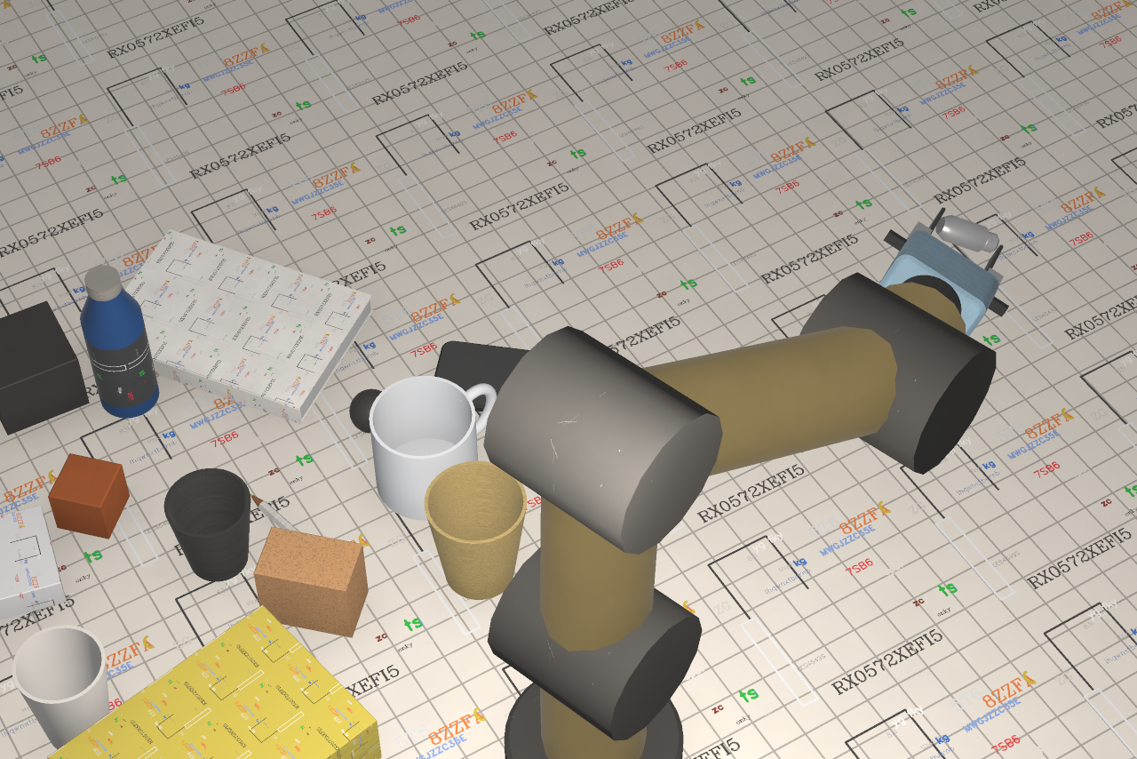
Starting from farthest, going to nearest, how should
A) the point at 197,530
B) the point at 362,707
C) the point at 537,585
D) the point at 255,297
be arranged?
the point at 255,297 > the point at 197,530 > the point at 362,707 > the point at 537,585

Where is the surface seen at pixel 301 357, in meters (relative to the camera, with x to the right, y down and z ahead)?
(-0.243, -0.020, 2.089)

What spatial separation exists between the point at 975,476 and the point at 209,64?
906 millimetres

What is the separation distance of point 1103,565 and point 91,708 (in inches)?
33.68

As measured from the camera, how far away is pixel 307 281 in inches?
84.57

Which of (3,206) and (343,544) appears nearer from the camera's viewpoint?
(343,544)

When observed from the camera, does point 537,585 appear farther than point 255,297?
No

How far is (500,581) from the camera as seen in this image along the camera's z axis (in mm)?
1931

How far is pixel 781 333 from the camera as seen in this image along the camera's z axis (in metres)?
2.13

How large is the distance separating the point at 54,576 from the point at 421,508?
0.32 meters

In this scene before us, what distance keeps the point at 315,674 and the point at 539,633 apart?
0.24m

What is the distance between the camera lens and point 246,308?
2127 millimetres

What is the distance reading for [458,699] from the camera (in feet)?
6.18

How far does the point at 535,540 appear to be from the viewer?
198.5 cm

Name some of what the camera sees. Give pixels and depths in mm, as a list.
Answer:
- bottle (117,346): 1997 mm

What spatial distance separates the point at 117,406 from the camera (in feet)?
6.76

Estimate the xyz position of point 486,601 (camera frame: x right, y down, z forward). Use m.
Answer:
(-0.070, 0.188, 1.945)

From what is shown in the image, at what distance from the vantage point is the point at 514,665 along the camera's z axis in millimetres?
1710
